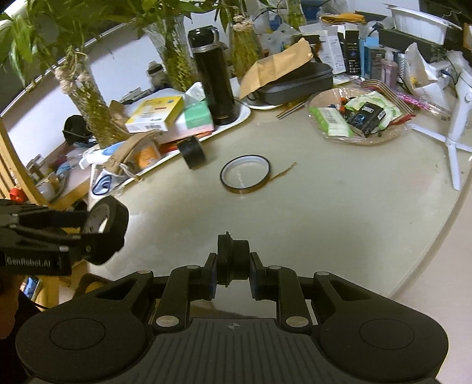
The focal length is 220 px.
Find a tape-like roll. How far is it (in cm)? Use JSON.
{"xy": [191, 148], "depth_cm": 38.9}
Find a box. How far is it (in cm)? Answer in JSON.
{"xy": [156, 113], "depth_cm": 43.1}
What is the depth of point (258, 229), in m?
0.31
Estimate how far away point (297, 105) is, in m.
0.49
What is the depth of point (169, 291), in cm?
7.3
